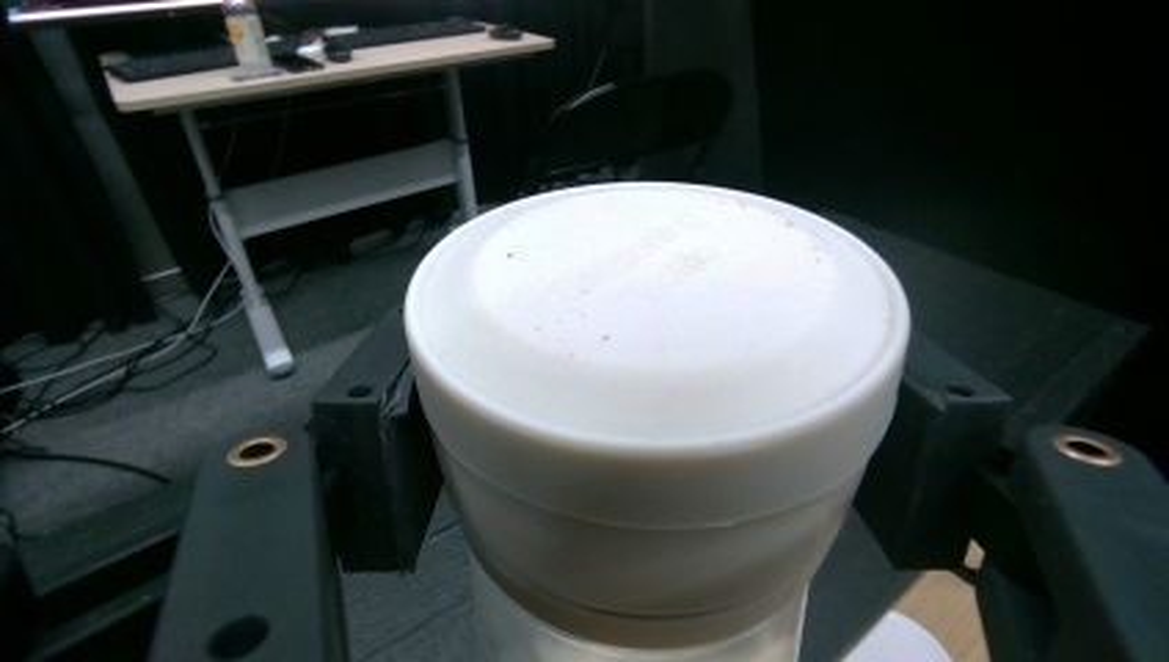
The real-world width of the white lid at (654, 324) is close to 5.6 cm.
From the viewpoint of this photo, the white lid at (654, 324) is 7.1 cm away.
